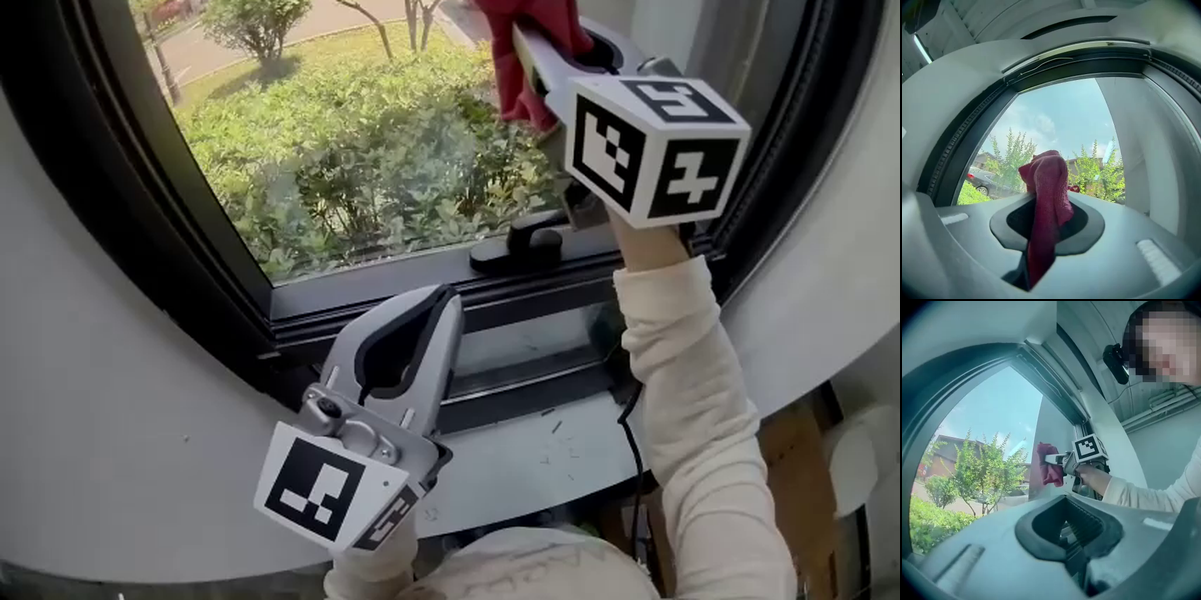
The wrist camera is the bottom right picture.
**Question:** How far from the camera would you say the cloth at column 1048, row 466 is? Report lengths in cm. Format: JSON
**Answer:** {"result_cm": 29.7}

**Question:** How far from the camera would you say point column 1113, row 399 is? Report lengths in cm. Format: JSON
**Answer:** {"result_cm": 128.9}

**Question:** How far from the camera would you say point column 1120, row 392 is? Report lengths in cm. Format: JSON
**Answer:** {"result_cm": 121.0}

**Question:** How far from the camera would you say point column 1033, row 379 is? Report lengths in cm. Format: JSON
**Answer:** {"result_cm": 44.7}

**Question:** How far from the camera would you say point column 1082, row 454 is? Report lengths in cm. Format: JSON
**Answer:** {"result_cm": 20.5}

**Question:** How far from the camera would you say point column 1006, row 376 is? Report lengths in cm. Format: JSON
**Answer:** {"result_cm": 37.6}

